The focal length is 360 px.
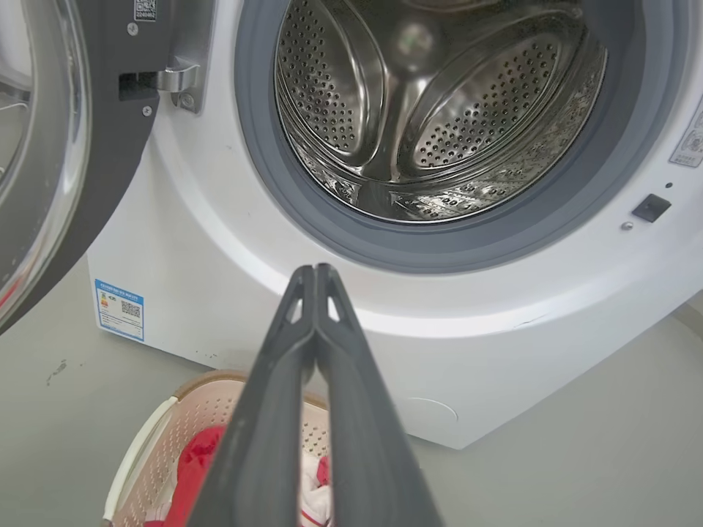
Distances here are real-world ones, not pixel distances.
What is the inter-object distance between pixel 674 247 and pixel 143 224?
0.52 meters

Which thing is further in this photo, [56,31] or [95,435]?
[95,435]

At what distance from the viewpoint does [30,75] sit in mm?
148

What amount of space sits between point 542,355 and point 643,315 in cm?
10.8

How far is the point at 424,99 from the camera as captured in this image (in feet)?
2.16

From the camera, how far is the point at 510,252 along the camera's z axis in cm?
37.7

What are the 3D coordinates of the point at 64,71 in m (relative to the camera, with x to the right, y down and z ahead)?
(-0.114, -0.077, 0.130)

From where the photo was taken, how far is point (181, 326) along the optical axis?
0.49m

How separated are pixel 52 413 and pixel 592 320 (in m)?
0.67

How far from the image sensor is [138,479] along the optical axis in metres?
0.33

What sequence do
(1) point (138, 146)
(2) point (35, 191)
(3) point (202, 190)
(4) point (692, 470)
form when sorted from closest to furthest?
1. (2) point (35, 191)
2. (1) point (138, 146)
3. (3) point (202, 190)
4. (4) point (692, 470)

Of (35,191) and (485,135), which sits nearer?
(35,191)

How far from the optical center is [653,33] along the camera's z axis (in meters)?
0.25

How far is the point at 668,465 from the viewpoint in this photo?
80.2cm

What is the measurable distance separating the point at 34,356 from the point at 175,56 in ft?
1.59

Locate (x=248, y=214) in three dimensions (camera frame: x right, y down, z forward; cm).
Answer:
(-11.1, -5.3, 38.2)

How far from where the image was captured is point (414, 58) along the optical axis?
0.62m

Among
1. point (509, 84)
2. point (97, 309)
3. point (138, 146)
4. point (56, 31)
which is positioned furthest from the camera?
point (509, 84)

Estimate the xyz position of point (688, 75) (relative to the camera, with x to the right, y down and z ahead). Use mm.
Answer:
(246, -138, 266)

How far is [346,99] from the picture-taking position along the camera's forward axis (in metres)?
0.68

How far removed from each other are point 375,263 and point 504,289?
14.5cm

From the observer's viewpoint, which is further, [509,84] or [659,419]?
[659,419]

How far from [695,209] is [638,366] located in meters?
0.94
